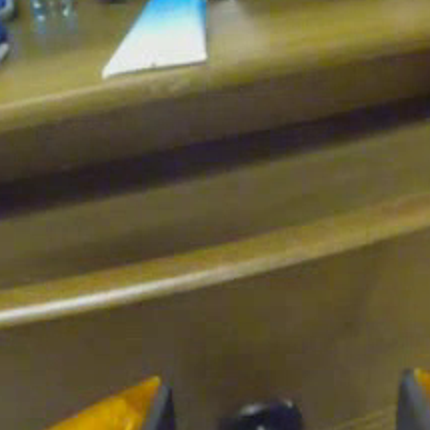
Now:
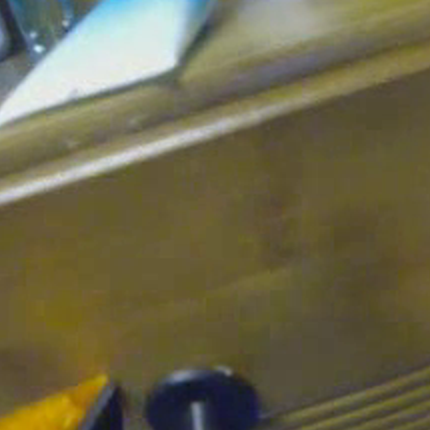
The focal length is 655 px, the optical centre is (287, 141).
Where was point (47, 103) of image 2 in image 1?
[134, 67]
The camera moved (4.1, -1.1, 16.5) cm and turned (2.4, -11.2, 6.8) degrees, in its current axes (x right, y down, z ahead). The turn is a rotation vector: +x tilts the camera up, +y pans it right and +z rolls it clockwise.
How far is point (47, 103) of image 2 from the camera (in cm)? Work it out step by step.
In image 1: (134, 67)
Lens distortion: too large to triangulate
Estimated depth ≈ 13.9 cm
